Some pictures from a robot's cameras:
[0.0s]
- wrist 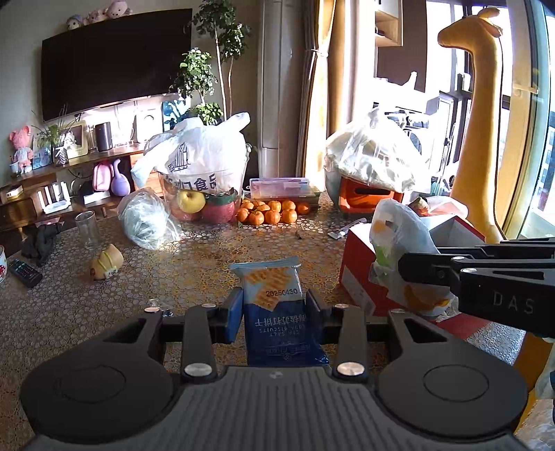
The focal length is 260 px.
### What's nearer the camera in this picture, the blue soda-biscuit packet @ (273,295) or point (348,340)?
Point (348,340)

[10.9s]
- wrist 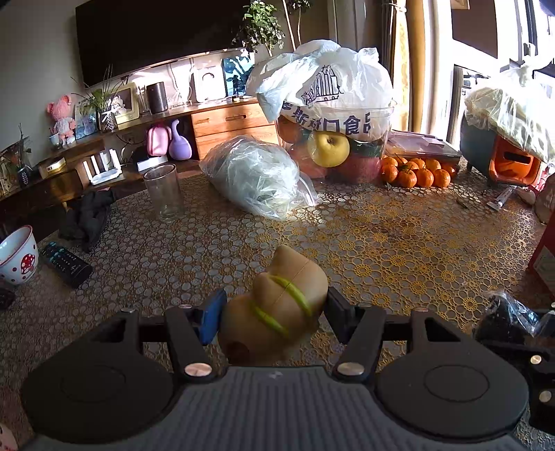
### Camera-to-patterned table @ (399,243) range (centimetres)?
31 cm

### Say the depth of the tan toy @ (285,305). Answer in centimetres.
12 cm

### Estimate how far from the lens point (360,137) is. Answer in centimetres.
36 cm

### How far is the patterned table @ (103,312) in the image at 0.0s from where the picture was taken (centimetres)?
35 cm

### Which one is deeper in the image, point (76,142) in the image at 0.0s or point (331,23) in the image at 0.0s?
Point (76,142) in the image at 0.0s

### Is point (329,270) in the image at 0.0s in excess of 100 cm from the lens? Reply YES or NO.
NO

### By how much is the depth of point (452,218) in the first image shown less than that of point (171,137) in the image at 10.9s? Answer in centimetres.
97 cm

